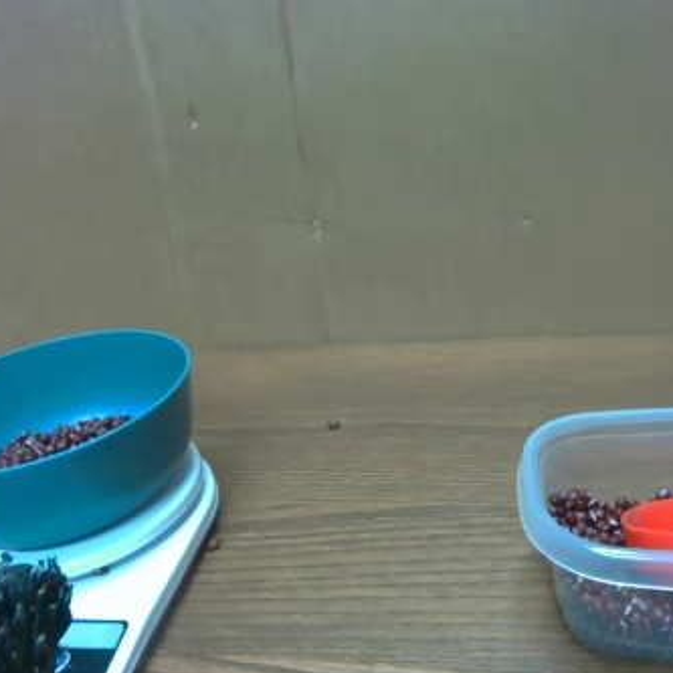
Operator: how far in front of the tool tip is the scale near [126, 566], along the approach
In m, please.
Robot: I'd say 0.199 m.
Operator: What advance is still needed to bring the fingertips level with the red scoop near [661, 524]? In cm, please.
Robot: Around 16.1 cm forward.
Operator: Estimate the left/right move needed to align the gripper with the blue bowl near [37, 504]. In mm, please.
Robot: 171 mm left or so.
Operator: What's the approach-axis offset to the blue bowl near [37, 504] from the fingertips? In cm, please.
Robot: The blue bowl near [37, 504] is 18.5 cm ahead.
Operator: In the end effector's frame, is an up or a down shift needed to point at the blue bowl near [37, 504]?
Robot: Move the gripper down.
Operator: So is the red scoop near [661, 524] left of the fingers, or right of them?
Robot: Right.
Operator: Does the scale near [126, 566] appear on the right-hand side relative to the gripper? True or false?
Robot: False.
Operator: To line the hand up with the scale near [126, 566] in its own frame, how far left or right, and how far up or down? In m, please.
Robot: The alignment correction needed for the scale near [126, 566] in the gripper's frame is 0.142 m left and 0.174 m down.
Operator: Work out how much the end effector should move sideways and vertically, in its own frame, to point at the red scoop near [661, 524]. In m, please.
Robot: Move the gripper 0.119 m right and 0.114 m down.
